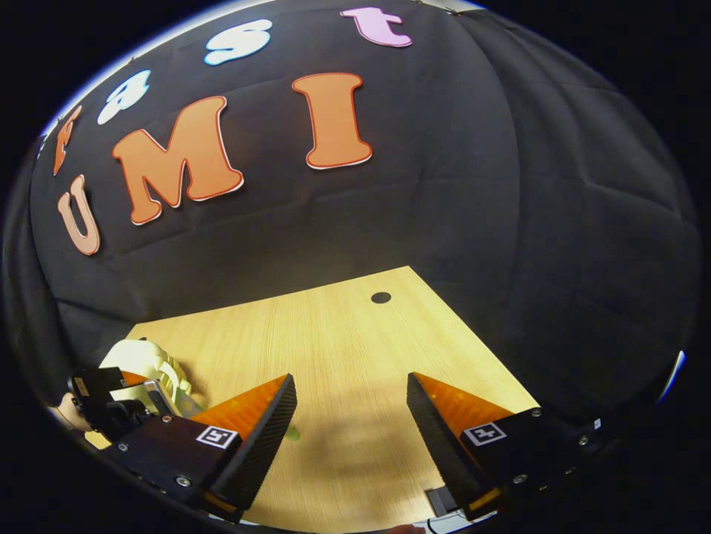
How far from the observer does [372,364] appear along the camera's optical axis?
41.1 cm

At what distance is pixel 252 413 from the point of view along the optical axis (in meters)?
0.090

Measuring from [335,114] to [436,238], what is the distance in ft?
1.612

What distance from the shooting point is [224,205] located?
0.492 m

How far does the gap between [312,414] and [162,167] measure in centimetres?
66.8

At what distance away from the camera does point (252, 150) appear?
0.439 metres

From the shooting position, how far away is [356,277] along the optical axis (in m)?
0.727

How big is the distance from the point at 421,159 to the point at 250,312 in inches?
26.30

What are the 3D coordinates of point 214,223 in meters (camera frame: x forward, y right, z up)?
(0.511, -0.347, 0.125)

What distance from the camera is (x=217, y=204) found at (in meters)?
0.485

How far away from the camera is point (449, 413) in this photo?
9.0 centimetres

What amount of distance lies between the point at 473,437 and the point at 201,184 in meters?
0.627

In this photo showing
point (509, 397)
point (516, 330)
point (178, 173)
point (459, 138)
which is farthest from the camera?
point (516, 330)

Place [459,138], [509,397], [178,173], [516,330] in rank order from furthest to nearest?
[516,330] > [459,138] > [178,173] > [509,397]

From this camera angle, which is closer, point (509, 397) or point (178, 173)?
point (509, 397)

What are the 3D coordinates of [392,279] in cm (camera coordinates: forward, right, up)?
(69.2, 10.7, -4.0)

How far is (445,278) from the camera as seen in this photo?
0.796 metres

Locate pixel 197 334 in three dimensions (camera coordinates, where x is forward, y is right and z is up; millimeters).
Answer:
(554, -453, -216)

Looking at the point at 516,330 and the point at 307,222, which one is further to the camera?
the point at 516,330

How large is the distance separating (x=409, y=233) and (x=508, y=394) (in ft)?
1.746

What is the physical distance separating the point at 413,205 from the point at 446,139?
0.239 meters

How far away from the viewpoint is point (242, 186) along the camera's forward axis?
18.87 inches

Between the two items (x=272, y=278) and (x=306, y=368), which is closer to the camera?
(x=306, y=368)
